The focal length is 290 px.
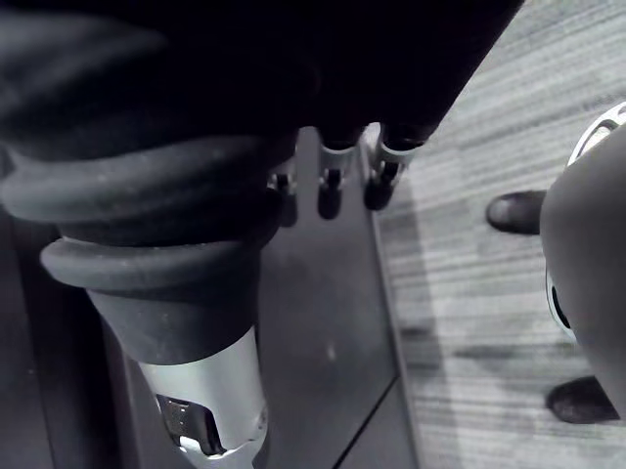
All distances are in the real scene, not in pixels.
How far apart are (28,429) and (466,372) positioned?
2.100 feet

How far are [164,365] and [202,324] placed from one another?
0.013 meters

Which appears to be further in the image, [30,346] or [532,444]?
[532,444]

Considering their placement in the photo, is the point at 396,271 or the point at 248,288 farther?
the point at 396,271

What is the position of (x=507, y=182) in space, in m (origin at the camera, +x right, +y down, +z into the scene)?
(0.349, -0.113, 0.518)

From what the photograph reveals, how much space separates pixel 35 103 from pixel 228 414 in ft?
0.232

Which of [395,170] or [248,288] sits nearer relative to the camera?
[248,288]

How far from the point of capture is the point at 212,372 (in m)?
0.068

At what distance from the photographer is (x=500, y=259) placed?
1.730ft

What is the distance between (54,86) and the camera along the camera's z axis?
0.038m

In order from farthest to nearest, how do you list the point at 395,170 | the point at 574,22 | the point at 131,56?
the point at 574,22, the point at 395,170, the point at 131,56

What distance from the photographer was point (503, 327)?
529 mm

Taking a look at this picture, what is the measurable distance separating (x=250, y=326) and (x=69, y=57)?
2.33 inches

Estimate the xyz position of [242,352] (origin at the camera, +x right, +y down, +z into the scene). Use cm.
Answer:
(-1.6, 2.6, 7.3)

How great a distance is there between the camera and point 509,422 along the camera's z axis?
20.89 inches

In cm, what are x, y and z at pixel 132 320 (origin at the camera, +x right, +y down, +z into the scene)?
(-3.4, 1.5, 5.9)

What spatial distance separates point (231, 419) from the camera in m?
0.073

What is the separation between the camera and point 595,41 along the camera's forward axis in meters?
0.448

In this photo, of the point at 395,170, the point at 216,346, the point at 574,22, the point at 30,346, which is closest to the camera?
the point at 216,346

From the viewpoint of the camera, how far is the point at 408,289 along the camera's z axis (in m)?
0.621

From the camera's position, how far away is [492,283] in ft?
1.757

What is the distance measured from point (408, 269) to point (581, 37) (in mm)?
468

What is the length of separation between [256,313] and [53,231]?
0.292 ft
